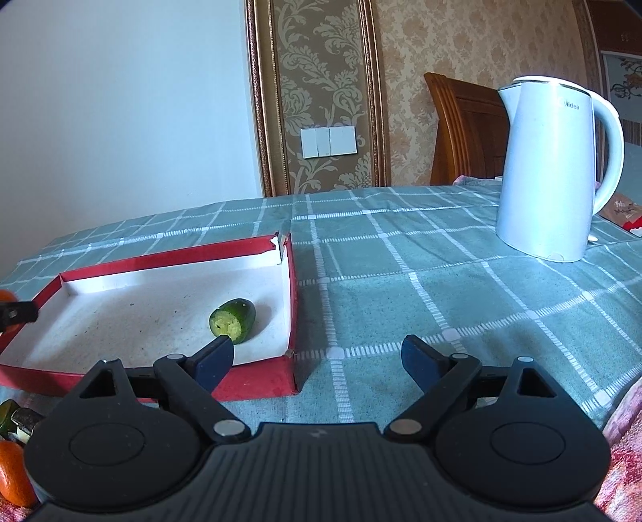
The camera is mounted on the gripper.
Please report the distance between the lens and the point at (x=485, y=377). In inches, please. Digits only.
3.1
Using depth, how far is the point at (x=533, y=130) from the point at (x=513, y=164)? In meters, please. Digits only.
0.057
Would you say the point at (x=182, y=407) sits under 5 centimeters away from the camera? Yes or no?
No
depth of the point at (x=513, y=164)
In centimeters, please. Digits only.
31.0
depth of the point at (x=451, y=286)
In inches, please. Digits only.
10.6
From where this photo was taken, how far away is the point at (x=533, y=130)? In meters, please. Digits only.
0.263
